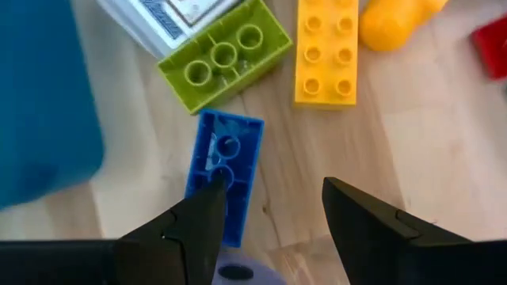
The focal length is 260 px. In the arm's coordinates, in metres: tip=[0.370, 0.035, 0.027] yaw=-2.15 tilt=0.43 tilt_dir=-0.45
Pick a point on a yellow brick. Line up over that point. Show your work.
Yellow brick: at (325, 51)
Going straight down, the gripper lands at: (277, 183)
Gap right in the image ≈ 0.026 m
Gap up in the image ≈ 0.068 m
Image right, in the arm's axes = (cos(yaw), sin(yaw)) = (cos(-2.15), sin(-2.15)) = (-0.547, -0.837)
Image up, in the arm's axes = (-sin(yaw), cos(yaw)) = (0.837, -0.547)
Move = gap right × image right + gap up × image up = 0.026 × (-0.547, -0.837) + 0.068 × (0.837, -0.547) = (0.043, -0.059) m
Goal = tip + move = (0.370, 0.035) + (0.043, -0.059) = (0.413, -0.024) m
Distance to move = √(0.043² + (-0.059)²) = 0.073 m
Already lined up (within 0.02 m)? 0.073 ≥ 0.02, so no
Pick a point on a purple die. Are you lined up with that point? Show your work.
Purple die: at (237, 272)
Going straight down, the gripper lands at: (277, 183)
Gap right in the image ≈ -0.018 m
Gap up in the image ≈ -0.038 m
Image right, in the arm's axes = (cos(yaw), sin(yaw)) = (cos(-2.15), sin(-2.15)) = (-0.547, -0.837)
Image up, in the arm's axes = (-sin(yaw), cos(yaw)) = (0.837, -0.547)
Move = gap right × image right + gap up × image up = -0.018 × (-0.547, -0.837) + (-0.038) × (0.837, -0.547) = (-0.022, 0.036) m
Goal = tip + move = (0.370, 0.035) + (-0.022, 0.036) = (0.348, 0.071) m
Distance to move = √((-0.022)² + 0.036²) = 0.042 m
Lined up (within 0.02 m)? 0.042 ≥ 0.02, so no
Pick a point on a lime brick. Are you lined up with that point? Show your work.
Lime brick: at (226, 55)
Going straight down, the gripper lands at: (277, 183)
Gap right in the image ≈ -0.025 m
Gap up in the image ≈ 0.068 m
Image right, in the arm's axes = (cos(yaw), sin(yaw)) = (cos(-2.15), sin(-2.15)) = (-0.547, -0.837)
Image up, in the arm's axes = (-sin(yaw), cos(yaw)) = (0.837, -0.547)
Move = gap right × image right + gap up × image up = -0.025 × (-0.547, -0.837) + 0.068 × (0.837, -0.547) = (0.071, -0.016) m
Goal = tip + move = (0.370, 0.035) + (0.071, -0.016) = (0.441, 0.019) m
Distance to move = √(0.071² + (-0.016)²) = 0.073 m
Lined up (within 0.02 m)? 0.073 ≥ 0.02, so no
